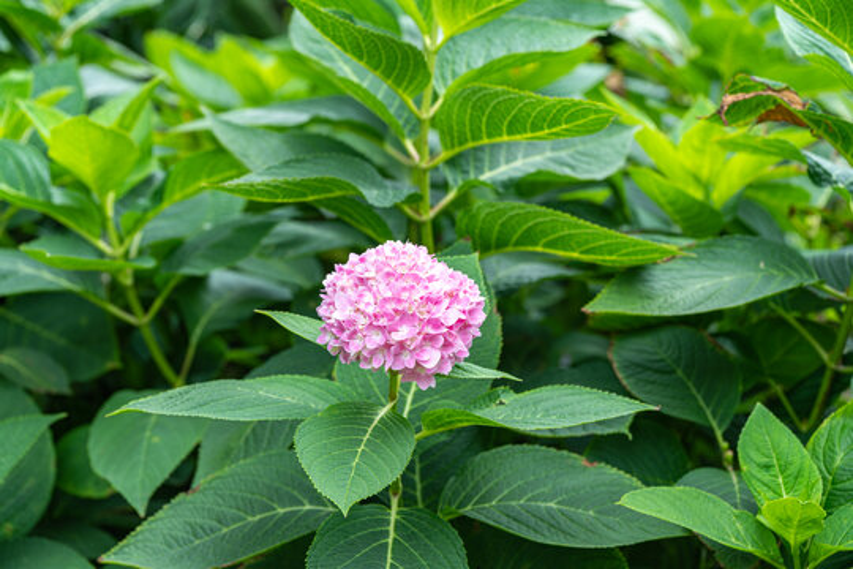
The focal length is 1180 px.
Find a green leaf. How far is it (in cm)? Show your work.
Location: (550, 500)
Edge pixels: (452, 481), (680, 531)
Size in the image = √((680 − 452)² + (531 − 481)²) = 233 px
Actual size ≈ 14.5 cm
Depth = focal length × actual size / size in the image = 1180 × 14.5 / 233 = 73.4 cm
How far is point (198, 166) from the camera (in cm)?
92.7
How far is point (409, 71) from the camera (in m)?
0.819
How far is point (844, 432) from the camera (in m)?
0.723
